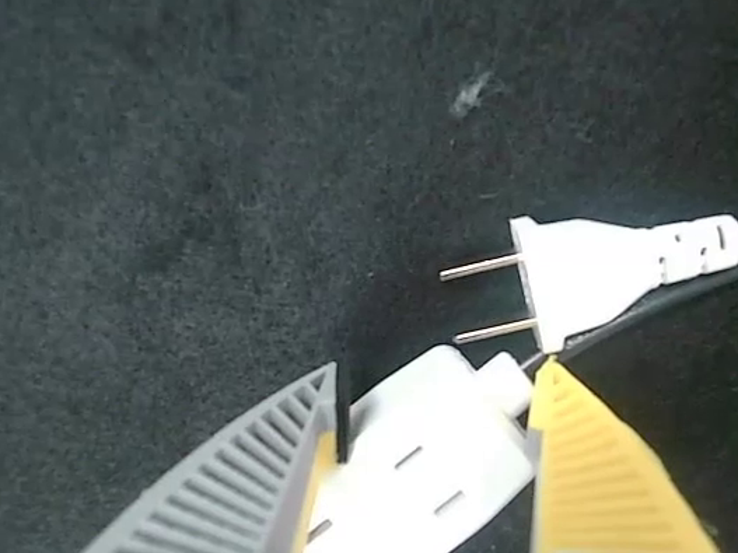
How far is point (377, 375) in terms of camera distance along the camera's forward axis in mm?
131

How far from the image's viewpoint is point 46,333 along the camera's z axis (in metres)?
0.134

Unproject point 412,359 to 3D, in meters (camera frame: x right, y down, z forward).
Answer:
(0.009, 0.017, 0.130)

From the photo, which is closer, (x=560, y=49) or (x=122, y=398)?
(x=560, y=49)

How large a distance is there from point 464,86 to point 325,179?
0.101 ft

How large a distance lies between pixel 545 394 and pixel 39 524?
4.59 inches

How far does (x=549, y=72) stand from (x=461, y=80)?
1.6 centimetres

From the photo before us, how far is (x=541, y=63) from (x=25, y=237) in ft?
0.343

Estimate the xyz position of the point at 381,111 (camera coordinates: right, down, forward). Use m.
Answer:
(0.002, -0.031, 0.118)

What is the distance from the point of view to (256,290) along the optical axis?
12.8 centimetres

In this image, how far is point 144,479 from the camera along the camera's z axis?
0.463 feet

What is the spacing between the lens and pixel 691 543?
0.080 metres

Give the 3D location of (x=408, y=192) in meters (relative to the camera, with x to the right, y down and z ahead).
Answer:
(0.007, -0.016, 0.121)

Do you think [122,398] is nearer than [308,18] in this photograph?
No

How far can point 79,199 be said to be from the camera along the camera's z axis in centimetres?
12.6

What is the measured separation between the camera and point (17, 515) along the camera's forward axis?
0.477 ft

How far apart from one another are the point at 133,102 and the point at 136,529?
76 mm

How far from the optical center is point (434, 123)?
0.118m

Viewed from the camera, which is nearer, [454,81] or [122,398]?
[454,81]

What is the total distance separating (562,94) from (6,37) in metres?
0.102

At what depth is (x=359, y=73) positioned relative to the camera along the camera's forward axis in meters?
0.117
